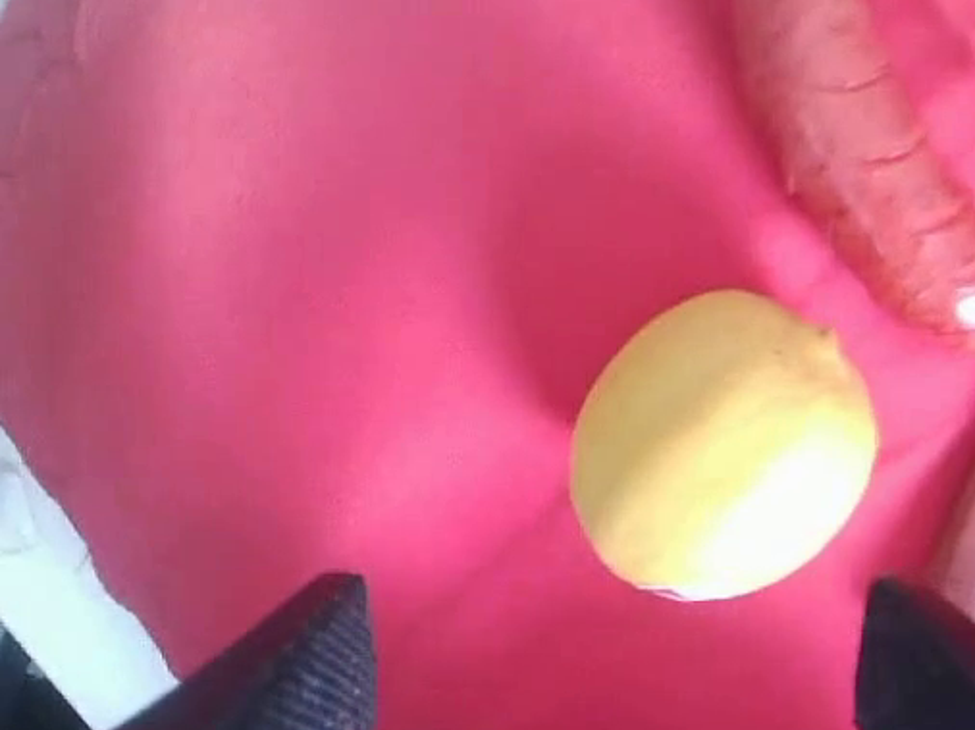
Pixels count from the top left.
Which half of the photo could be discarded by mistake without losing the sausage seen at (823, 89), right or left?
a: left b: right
a
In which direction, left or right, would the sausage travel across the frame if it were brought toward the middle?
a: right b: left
b
